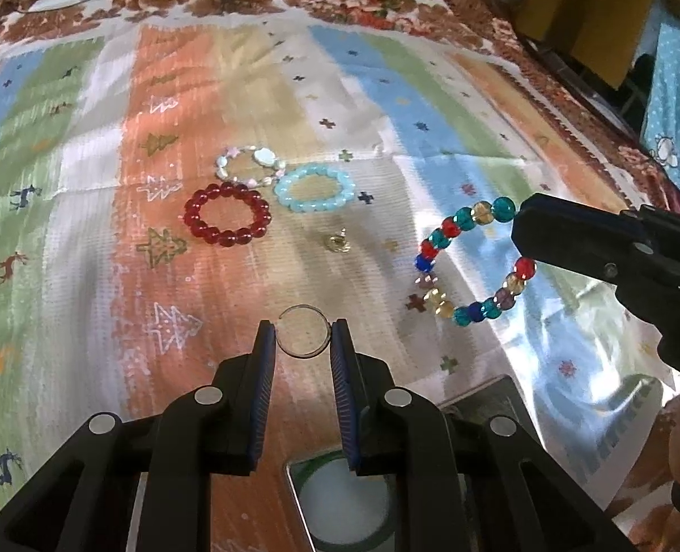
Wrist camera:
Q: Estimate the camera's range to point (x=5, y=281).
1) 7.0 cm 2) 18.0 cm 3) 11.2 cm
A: 2
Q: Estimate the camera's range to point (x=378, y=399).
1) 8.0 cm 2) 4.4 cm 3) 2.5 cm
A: 1
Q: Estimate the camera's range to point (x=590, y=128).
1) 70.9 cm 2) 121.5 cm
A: 1
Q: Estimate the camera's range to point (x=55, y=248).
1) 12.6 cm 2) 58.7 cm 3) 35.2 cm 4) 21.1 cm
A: 4
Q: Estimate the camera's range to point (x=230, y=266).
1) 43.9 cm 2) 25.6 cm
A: 2
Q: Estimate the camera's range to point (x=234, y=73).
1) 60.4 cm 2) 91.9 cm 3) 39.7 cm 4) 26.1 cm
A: 3
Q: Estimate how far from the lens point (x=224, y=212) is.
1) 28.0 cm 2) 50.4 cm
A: 1
